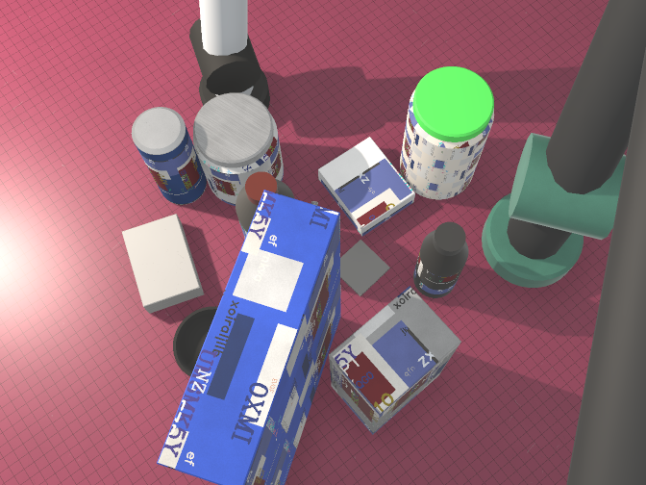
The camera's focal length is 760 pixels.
1. distance from the tile seen at <361, 268> to the box seen at <391, 359>, in centimeters?
That's roughly 21.0 centimetres.
2. please estimate depth for the jar seen at <445, 131>
Measure in centimeters.
It's about 73.0 centimetres away.
3. Kindly provide the distance between the surface at <147, 172> and the jar seen at <445, 131>. Measure in centimeters.
Close to 35.9 centimetres.
4. does the camera sit more than 40 centimetres from the surface at <569, 246>
Yes or no?
yes
5. Is the tile seen at <361, 268> nearer to the camera than the box seen at <391, 359>, or the other way round?
I'd say the box.
6. Of the surface at <636, 127> and the surface at <237, 113>, which is a longer way from the camera?
That would be the surface at <237, 113>.
